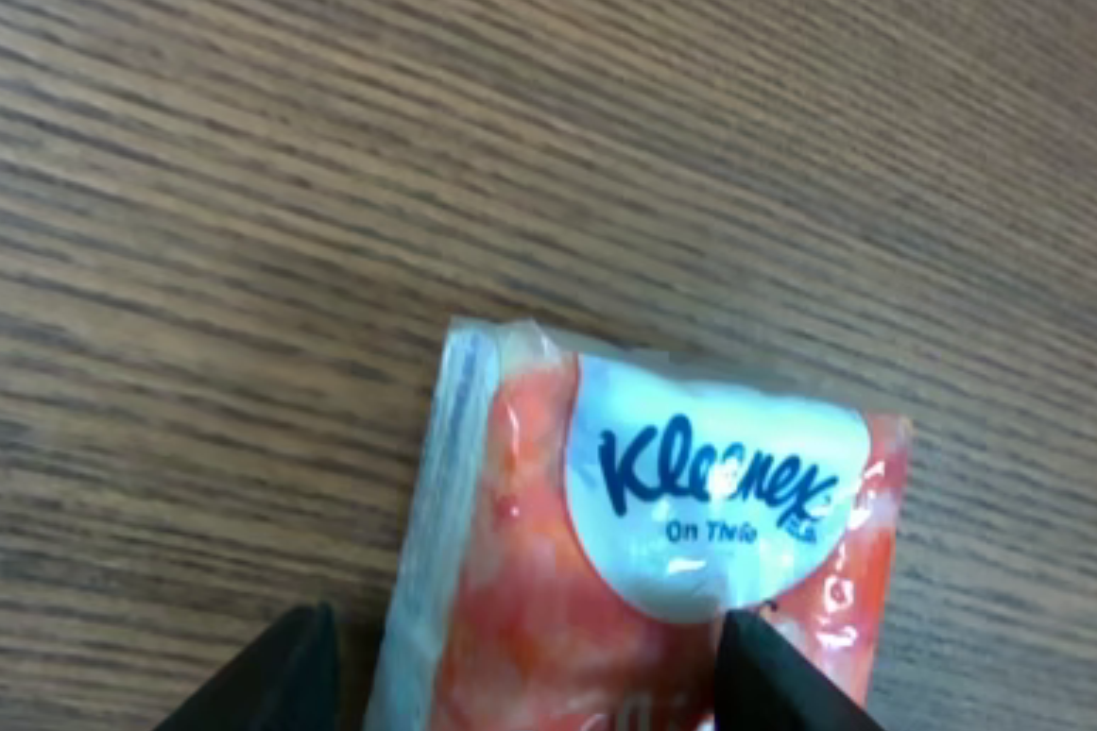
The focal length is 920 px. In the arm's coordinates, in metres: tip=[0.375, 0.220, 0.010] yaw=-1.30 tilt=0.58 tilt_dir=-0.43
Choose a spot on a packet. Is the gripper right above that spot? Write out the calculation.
Packet: at (650, 497)
Going straight down, the gripper lands at: (522, 652)
Offset right in the picture ≈ 0.011 m
Offset up in the picture ≈ 0.017 m
Picture right, in the arm's axes = (cos(yaw), sin(yaw)) = (cos(-1.30), sin(-1.30)) = (0.267, -0.964)
Picture up, in the arm's axes = (-sin(yaw), cos(yaw)) = (0.964, 0.267)
Move = offset right * picture right + offset up * picture up = 0.011 * (0.267, -0.964) + 0.017 * (0.964, 0.267) = (0.019, -0.006) m
New position = tip + move = (0.375, 0.220) + (0.019, -0.006) = (0.394, 0.214) m
Distance to move = sqrt(0.019^2 + (-0.006)^2) = 0.01992 m
Lined up (within 0.02 m)? 0.01992 < 0.02, so yes
